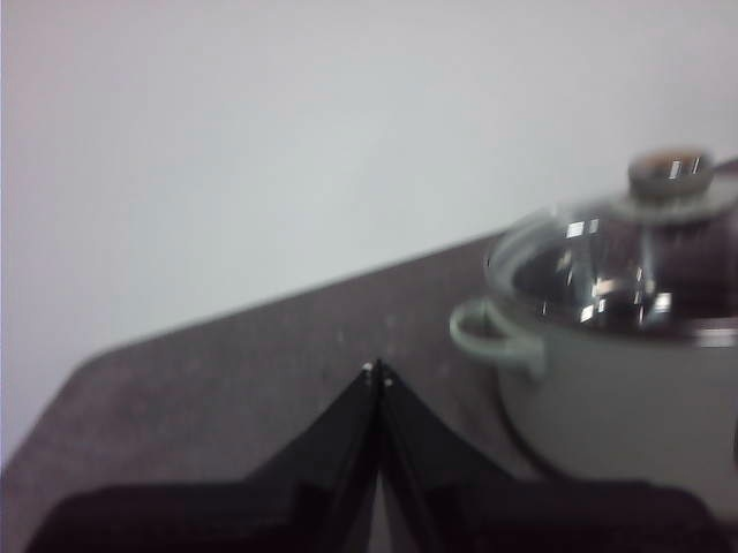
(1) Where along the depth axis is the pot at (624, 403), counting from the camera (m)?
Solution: Close to 0.269 m.
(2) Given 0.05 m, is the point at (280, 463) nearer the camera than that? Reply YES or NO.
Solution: NO.
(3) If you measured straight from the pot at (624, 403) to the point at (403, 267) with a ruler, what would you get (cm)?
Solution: Estimated: 52.6 cm.
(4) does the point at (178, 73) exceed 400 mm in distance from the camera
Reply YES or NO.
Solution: YES.
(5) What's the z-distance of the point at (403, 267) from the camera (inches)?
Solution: It's roughly 30.8 in from the lens.
